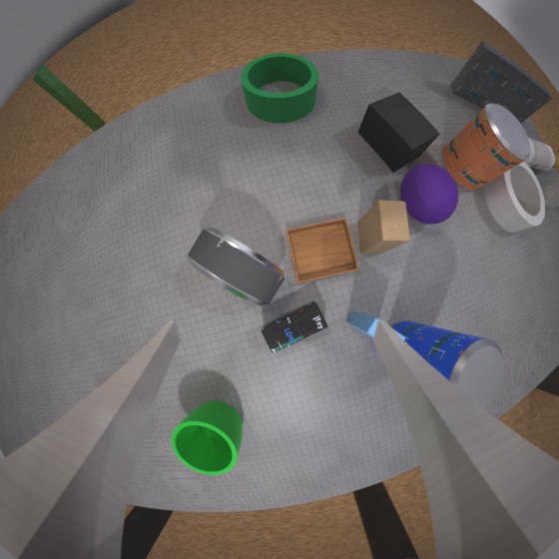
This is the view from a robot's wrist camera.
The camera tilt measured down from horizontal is 86 degrees.
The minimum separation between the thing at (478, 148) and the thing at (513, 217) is 5 millimeters.
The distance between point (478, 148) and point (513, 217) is 114 millimeters.
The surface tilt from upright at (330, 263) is 90 degrees.
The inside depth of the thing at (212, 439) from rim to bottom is 57 millimeters.
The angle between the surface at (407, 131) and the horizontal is 0 degrees.
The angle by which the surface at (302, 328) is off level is 0 degrees.
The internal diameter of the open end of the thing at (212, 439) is 58 millimeters.
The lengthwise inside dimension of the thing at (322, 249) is 60 millimeters.
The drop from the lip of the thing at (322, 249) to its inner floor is 11 millimeters.
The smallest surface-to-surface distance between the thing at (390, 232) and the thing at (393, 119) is 69 millimeters.
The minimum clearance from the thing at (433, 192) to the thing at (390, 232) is 25 millimeters.
